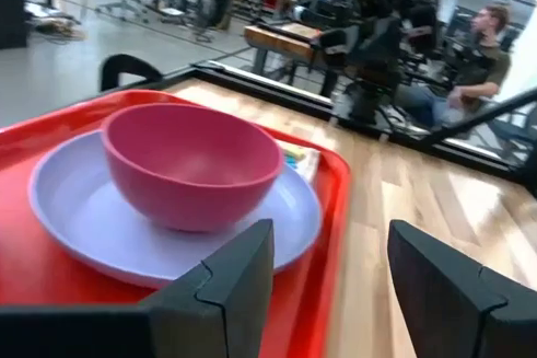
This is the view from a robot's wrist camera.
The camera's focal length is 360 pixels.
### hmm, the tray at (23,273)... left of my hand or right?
left

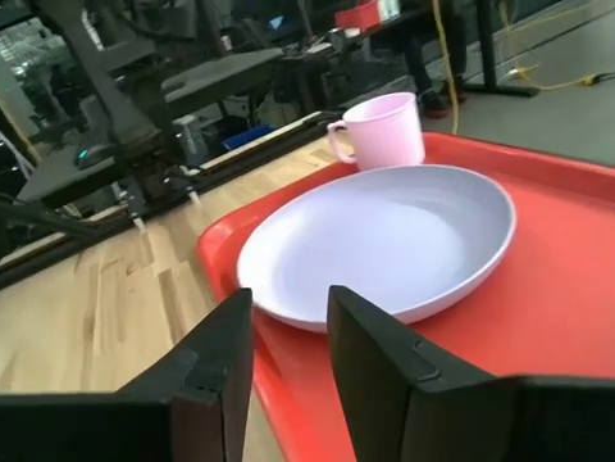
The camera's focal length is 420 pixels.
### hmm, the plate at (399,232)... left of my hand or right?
right

